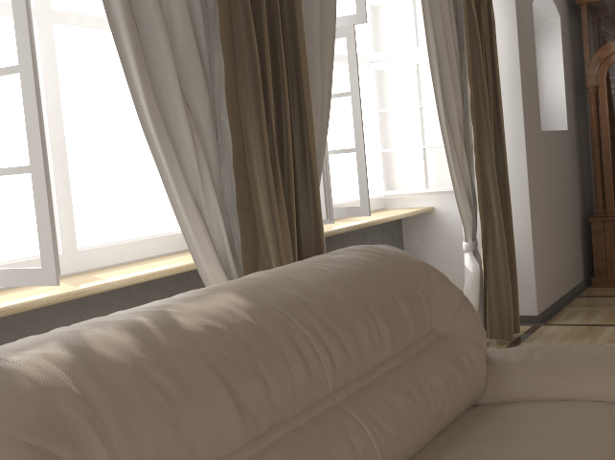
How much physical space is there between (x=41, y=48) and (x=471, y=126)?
2.63 m

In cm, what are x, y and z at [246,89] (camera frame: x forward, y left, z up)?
(274, 19, 45)

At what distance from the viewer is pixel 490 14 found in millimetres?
5070

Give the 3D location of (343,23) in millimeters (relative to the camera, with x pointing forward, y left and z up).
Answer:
(4151, -177, 1014)

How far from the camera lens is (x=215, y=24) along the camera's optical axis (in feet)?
9.18

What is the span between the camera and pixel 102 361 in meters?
1.39

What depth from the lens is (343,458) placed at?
5.33ft

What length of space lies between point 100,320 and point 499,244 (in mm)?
3585

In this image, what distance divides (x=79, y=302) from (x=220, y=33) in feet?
3.85

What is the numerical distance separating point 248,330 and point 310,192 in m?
1.45

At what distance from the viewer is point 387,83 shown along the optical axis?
5725mm

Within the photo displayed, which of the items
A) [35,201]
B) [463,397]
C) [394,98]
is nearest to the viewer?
[463,397]

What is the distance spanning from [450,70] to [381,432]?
3.17 m

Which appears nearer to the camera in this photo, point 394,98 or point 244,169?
point 244,169

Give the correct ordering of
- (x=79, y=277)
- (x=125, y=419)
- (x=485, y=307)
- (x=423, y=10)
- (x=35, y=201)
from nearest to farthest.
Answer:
1. (x=125, y=419)
2. (x=35, y=201)
3. (x=79, y=277)
4. (x=423, y=10)
5. (x=485, y=307)

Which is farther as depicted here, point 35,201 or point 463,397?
point 35,201

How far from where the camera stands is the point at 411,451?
190cm

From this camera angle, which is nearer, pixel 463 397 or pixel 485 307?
pixel 463 397

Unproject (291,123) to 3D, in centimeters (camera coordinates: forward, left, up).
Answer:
(306, 6, 38)

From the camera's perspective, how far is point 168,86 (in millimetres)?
2561

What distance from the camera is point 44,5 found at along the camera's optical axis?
10.7ft

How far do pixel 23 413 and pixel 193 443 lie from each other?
0.96 feet

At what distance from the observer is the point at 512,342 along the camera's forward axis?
195 inches
